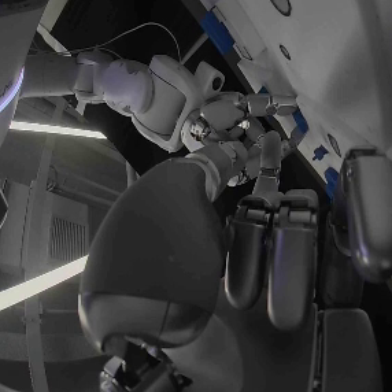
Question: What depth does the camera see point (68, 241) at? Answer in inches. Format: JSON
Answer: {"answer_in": 86.5}

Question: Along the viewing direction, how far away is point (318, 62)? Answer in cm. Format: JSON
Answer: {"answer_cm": 8.4}

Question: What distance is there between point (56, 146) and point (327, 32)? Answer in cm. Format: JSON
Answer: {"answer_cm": 296.6}

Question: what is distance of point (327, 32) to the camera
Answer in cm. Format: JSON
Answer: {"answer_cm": 5.9}

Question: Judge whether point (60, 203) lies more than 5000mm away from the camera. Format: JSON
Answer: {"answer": false}

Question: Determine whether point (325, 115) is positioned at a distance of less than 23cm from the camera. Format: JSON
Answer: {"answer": true}

